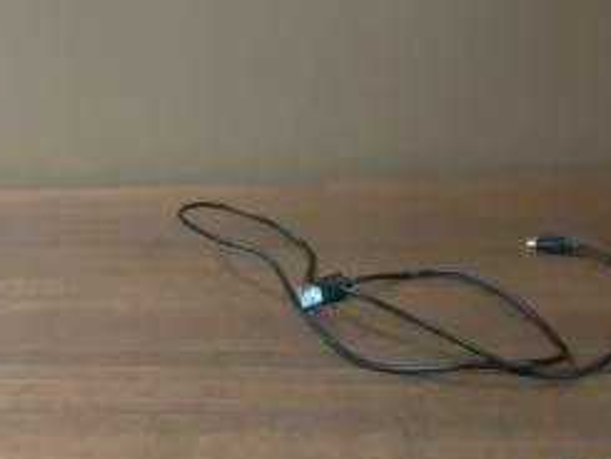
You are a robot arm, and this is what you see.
Input: depth from camera for pixel column 592, row 128
Give it in inches. Tell me briefly.
Output: Depth: 25.7 in.
Input: What distance separates pixel column 103, row 318 from the camera (inches)? Tell me briefly.
Output: 18.1 in.
Input: Out of pixel column 492, row 46 and pixel column 502, row 382, which is closer in? Answer in a sentence.
Output: It looks like pixel column 502, row 382 is nearer.
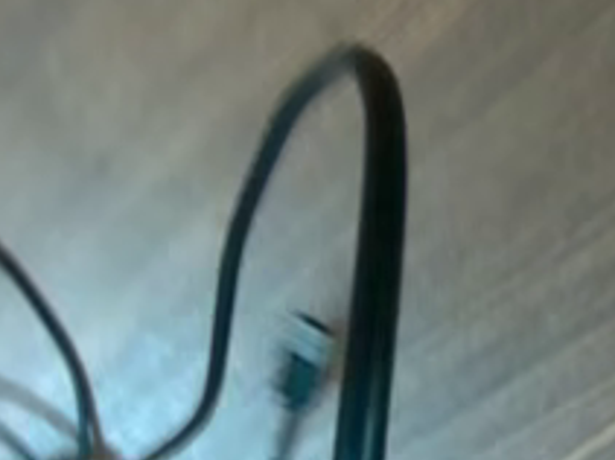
Input: depth from camera for pixel column 103, row 432
Give it in inches. Tell me briefly.
Output: Depth: 13.5 in.
Input: What distance separates pixel column 13, row 286 from the camera (inches)? Tell me briefly.
Output: 13.9 in.
Input: Out of pixel column 118, row 184 and pixel column 546, row 45, which is closer in? Answer in a sentence.
Output: It looks like pixel column 546, row 45 is nearer.
